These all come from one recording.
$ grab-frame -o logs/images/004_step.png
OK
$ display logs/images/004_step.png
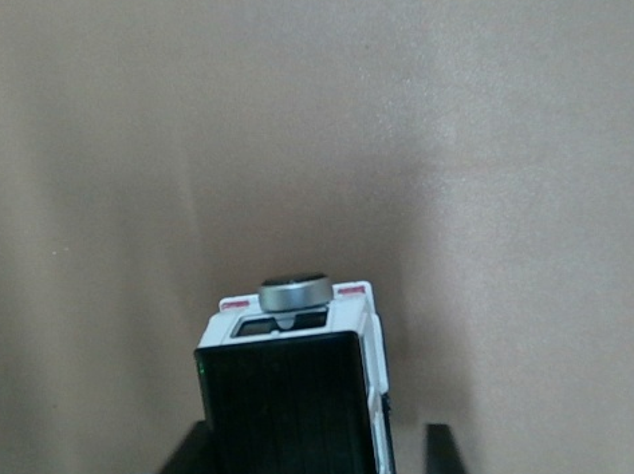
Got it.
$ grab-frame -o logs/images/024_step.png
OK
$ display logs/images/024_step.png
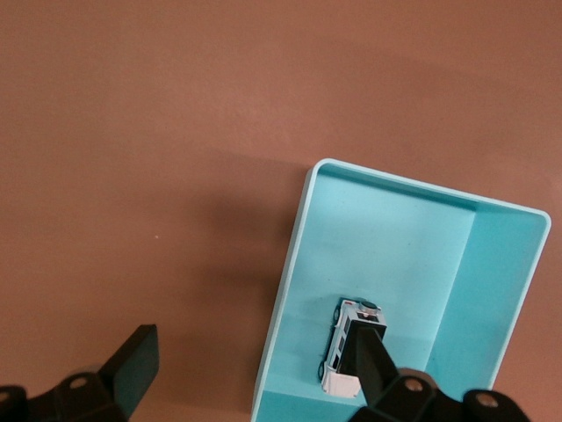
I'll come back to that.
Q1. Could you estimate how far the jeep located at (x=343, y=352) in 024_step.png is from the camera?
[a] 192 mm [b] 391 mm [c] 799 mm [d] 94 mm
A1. b

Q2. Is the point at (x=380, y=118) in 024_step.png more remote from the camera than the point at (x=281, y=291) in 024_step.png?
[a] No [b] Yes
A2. b

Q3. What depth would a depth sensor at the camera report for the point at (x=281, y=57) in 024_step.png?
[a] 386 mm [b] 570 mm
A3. a

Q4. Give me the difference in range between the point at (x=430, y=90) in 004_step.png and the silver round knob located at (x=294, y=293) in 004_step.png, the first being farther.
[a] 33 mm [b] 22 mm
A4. a

